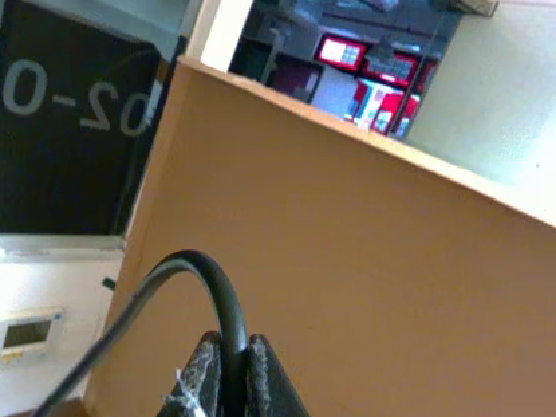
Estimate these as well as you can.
please estimate depth for the tan partition located at 420,305
(Unit: mm) Use a full sentence. -> The tan partition located at 420,305 is at a depth of 518 millimeters.
please estimate depth for point 500,150
(Unit: mm) Use a full sentence. -> Point 500,150 is at a depth of 1455 millimeters.
please estimate depth for point 457,121
(Unit: mm) Use a full sentence. -> Point 457,121 is at a depth of 1546 millimeters.
please estimate depth for point 323,164
(Unit: mm) Use a full sentence. -> Point 323,164 is at a depth of 594 millimeters.
please estimate depth for point 164,140
(Unit: mm) Use a full sentence. -> Point 164,140 is at a depth of 815 millimeters.
please estimate depth for point 453,26
(Unit: mm) Use a full sentence. -> Point 453,26 is at a depth of 1571 millimeters.
Which has the larger depth value, point 145,51 or point 27,3? Use a full sentence. -> Of the two, point 145,51 and point 27,3, the farther is point 145,51.
